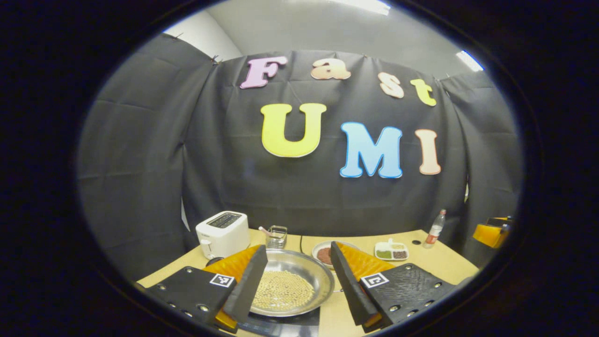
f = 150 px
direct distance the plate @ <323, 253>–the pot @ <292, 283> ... 258 millimetres.
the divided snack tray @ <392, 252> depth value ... 495 millimetres.
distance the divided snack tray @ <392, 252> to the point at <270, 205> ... 694 millimetres.
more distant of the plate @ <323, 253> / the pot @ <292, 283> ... The plate.
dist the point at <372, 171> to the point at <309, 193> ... 372 millimetres.
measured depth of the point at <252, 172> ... 790 millimetres.
